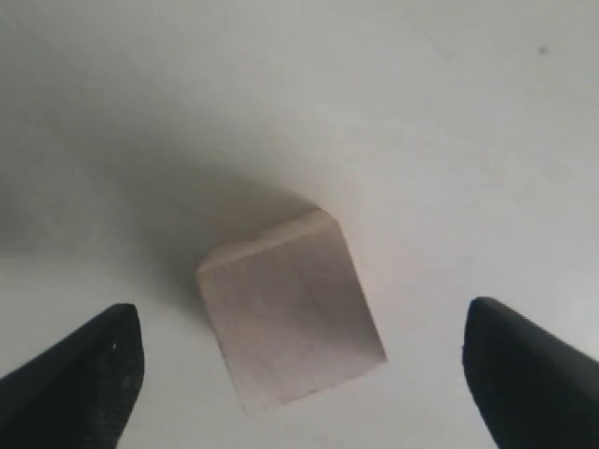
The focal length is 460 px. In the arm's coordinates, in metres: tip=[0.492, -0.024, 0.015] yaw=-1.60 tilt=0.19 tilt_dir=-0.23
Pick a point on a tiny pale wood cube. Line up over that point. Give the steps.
Tiny pale wood cube: at (290, 313)
Going straight down, the gripper lands at: (303, 336)
Error right in the image: about -0.003 m
Error up in the image: about 0.007 m
Image right, in the arm's axes = (cos(yaw), sin(yaw)) = (cos(-1.60), sin(-1.60)) = (-0.029, -1.000)
Image up, in the arm's axes = (-sin(yaw), cos(yaw)) = (1.000, -0.029)
Move = error right * image right + error up * image up = -0.003 * (-0.029, -1.000) + 0.007 * (1.000, -0.029) = (0.007, 0.003) m
New position = tip + move = (0.492, -0.024) + (0.007, 0.003) = (0.499, -0.021) m
Distance to move = sqrt(0.007^2 + 0.003^2) = 0.008 m
Lined up before moving (within 0.02 m)? 0.008 < 0.02, so yes
